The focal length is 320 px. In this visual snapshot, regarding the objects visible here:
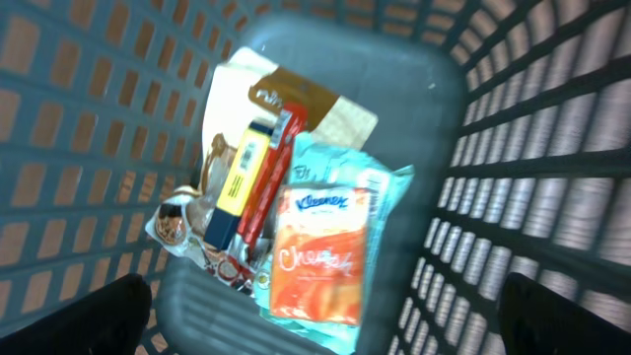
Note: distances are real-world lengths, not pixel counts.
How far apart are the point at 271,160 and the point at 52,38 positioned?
0.514 ft

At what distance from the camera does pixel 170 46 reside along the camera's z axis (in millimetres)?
244

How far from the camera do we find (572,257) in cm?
11.9

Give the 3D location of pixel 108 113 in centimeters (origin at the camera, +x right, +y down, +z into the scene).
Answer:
(-14.0, -4.3, 21.4)

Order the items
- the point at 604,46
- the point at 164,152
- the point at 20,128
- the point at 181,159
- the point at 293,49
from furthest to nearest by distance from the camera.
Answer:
1. the point at 293,49
2. the point at 181,159
3. the point at 164,152
4. the point at 20,128
5. the point at 604,46

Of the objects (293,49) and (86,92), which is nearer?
(86,92)

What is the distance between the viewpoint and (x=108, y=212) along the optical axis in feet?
0.786

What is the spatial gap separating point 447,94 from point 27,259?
338 mm

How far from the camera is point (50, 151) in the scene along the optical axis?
186 mm

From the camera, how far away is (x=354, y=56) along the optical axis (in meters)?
0.312

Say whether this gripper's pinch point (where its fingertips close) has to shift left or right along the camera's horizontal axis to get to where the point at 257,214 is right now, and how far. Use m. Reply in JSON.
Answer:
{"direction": "left", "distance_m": 0.049}

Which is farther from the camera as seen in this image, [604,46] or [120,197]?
[120,197]

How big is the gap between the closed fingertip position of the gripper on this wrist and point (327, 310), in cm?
9.1

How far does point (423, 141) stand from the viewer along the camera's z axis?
299 mm

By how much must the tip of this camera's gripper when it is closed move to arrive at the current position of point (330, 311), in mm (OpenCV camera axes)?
(9, 40, 82)

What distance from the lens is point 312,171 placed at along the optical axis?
21.5 cm

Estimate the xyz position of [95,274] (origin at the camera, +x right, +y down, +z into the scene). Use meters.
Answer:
(-0.172, 0.075, 0.246)

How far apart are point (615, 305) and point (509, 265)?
5.7 centimetres

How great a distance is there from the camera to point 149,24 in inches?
8.68

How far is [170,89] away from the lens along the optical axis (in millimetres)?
258

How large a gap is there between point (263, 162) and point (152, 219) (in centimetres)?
11.5

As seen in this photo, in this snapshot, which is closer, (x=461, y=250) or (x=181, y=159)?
(x=461, y=250)

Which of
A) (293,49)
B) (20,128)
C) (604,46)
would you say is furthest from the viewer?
(293,49)

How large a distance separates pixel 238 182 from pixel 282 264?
120 mm

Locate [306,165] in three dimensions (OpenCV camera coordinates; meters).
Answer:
(-0.007, -0.009, 0.217)

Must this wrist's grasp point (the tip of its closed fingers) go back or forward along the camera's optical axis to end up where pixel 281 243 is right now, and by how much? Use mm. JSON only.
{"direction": "forward", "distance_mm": 87}

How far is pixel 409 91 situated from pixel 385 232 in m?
0.136
